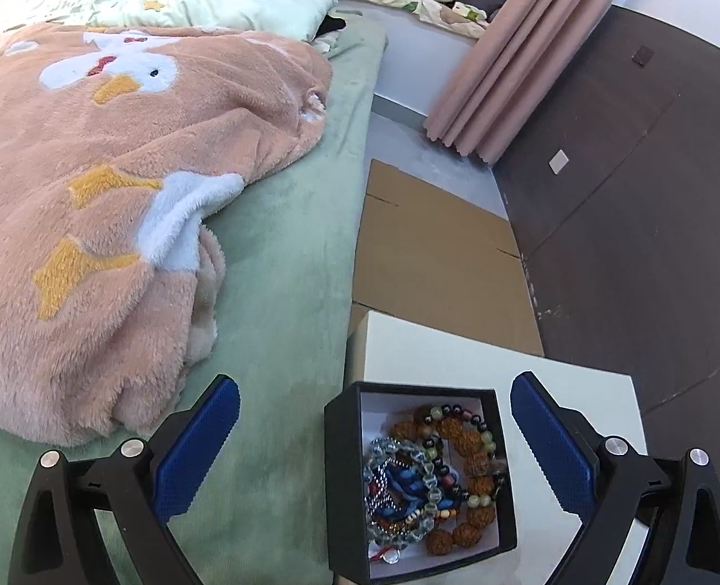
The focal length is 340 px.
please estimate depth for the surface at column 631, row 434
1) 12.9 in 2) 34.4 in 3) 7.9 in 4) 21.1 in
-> 1)
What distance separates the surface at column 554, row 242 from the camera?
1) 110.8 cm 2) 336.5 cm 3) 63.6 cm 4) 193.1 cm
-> 1)
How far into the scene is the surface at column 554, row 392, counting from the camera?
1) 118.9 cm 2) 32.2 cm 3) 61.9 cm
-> 2)
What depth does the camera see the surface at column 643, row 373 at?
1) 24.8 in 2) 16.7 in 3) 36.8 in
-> 1)
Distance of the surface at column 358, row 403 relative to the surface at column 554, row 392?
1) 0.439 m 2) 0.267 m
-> 2)
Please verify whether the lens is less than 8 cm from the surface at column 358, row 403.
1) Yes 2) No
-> 2)
